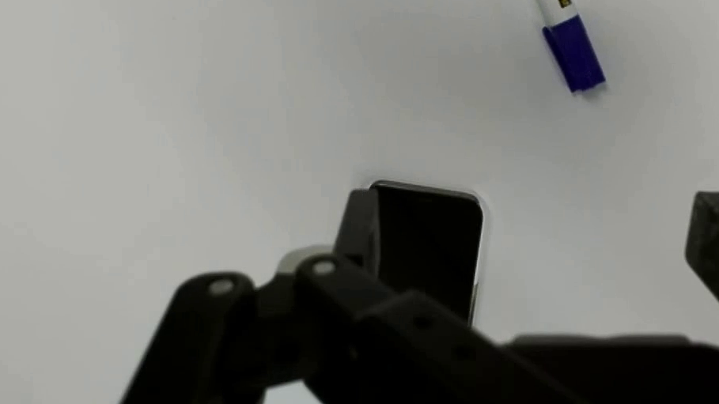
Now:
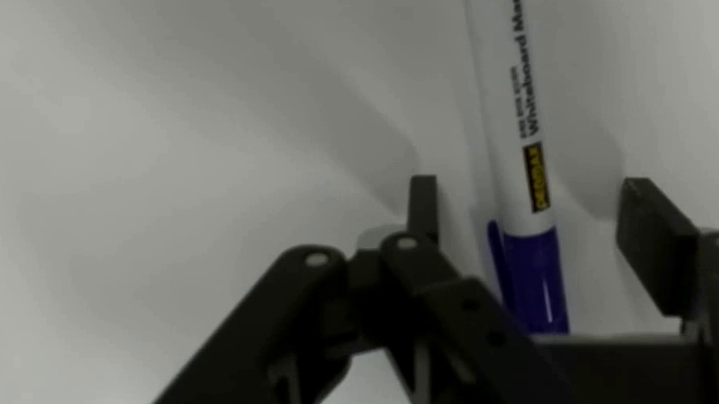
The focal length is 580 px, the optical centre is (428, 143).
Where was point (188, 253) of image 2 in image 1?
[300, 72]
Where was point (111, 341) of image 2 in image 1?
[265, 129]
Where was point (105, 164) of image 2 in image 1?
[256, 26]
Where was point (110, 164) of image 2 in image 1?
[258, 26]
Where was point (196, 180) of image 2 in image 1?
[301, 29]
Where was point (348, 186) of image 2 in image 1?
[378, 22]
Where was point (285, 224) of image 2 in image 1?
[348, 49]
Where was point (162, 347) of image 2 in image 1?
[292, 130]
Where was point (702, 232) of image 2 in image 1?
on the gripper
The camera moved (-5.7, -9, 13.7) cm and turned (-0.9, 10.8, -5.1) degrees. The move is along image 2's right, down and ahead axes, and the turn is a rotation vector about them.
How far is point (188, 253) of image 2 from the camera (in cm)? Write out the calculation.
Same point in image 1: (300, 72)
Lens distortion: small
Corrected for the turn = (300, 72) rotated by (0.9, -10.8, 5.1) degrees = (186, 41)
Shift in y = 41 - 253 = -212 px
Pixels from centre = 41 - 143 = -102 px
Depth = (focal length · move down - pixels from centre · move ahead) / shift = (580 · (-9) - (-102) · 13.7) / (-212) = (-5220 - (-1397.4)) / (-212) = -3822.6 / (-212) = 18.0 cm
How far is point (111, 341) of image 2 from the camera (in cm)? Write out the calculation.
Same point in image 1: (265, 129)
Lens distortion: small
Corrected for the turn = (265, 129) rotated by (0.9, -10.8, 5.1) degrees = (141, 98)
Shift in y = 98 - 341 = -243 px
Pixels from centre = 98 - 143 = -45 px
Depth = (focal length · move down - pixels from centre · move ahead) / shift = (580 · (-9) - (-45) · 13.7) / (-243) = (-5220 - (-616.5)) / (-243) = -4603.5 / (-243) = 18.9 cm
